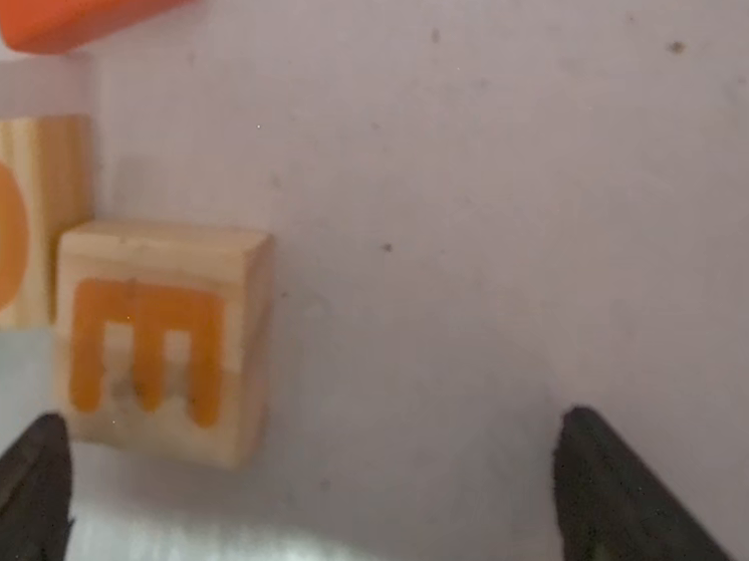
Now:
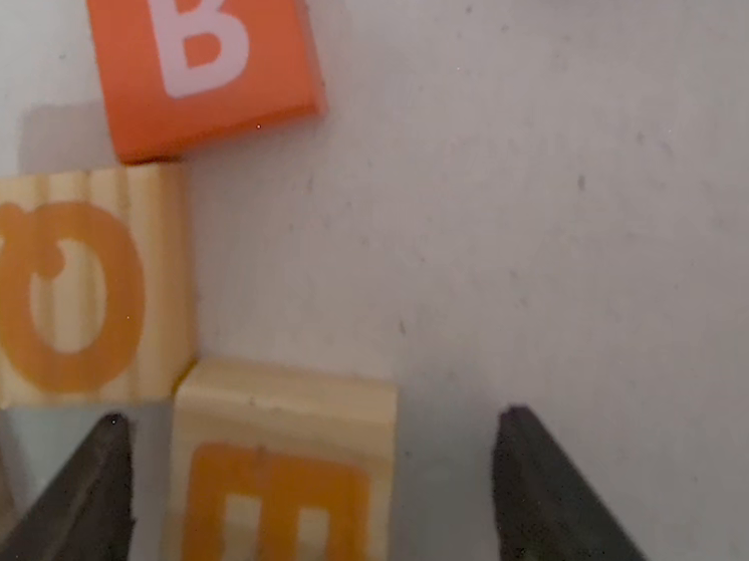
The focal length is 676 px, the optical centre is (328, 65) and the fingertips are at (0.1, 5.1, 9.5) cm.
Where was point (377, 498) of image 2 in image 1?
[231, 319]
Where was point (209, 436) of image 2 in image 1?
[88, 272]
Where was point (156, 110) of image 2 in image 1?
out of view
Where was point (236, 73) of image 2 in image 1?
out of view
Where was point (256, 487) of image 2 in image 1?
[129, 315]
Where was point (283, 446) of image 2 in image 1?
[150, 278]
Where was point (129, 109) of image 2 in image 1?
out of view
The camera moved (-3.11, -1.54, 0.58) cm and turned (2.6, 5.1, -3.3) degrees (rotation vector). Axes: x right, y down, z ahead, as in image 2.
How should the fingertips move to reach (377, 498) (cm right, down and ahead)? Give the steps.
Match in image 1: (231, 319)
Lens distortion: small
Corrected for the turn = (231, 319) rotated by (-2.6, -5.1, 3.3) degrees = (150, 352)
Parallax in x = 150 - 377 = -227 px
Pixels from centre = 150 - 328 = -178 px
Depth = (focal length * move right - pixels from centre * move ahead) / parallax = (676 * (-3.11) - (-178) * 0.58) / (-227) = (-2102.36 - (-103.24)) / (-227) = -1999.12 / (-227) = 8.8 cm
Right of the camera ≈ 0.7 cm
Down from the camera ≈ 5.3 cm
From the fingertips = (right, down, depth) - fingertips = (0.7, 5.3, 8.8) - (0.1, 5.1, 9.5) = (0.6, 0.2, -0.7) cm
Would the fingertips close on that exact spot? yes
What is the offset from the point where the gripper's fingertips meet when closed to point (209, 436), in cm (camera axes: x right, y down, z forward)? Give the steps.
Match in image 1: (88, 272)
Lens distortion: small
Corrected for the turn = (88, 272) rotated by (-2.6, -5.1, 3.3) degrees = (0, 298)
Parallax in x = 0 - 209 = -209 px
Pixels from centre = 0 - 328 = -328 px
Depth = (focal length * move right - pixels from centre * move ahead) / parallax = (676 * (-3.11) - (-328) * 0.58) / (-209) = (-2102.36 - (-190.24)) / (-209) = -1912.12 / (-209) = 9.1 cm
Right of the camera ≈ -1.6 cm
Down from the camera ≈ 4.7 cm
From the fingertips = (right, down, depth) - fingertips = (-1.6, 4.7, 9.1) - (0.1, 5.1, 9.5) = (-1.7, -0.4, -0.4) cm
Would the fingertips close on that exact spot? yes
